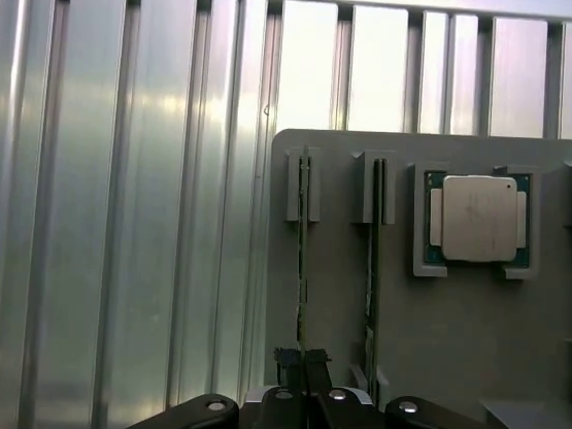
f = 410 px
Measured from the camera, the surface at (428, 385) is 0.214 m away.
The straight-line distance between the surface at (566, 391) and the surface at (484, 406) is 0.045 m.
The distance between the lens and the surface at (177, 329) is 0.220 m.
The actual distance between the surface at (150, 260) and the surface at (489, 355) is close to 0.188 m.
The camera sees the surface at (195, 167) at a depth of 0.223 m.
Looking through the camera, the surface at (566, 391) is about 0.216 m away.
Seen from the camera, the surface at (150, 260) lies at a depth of 0.221 m.
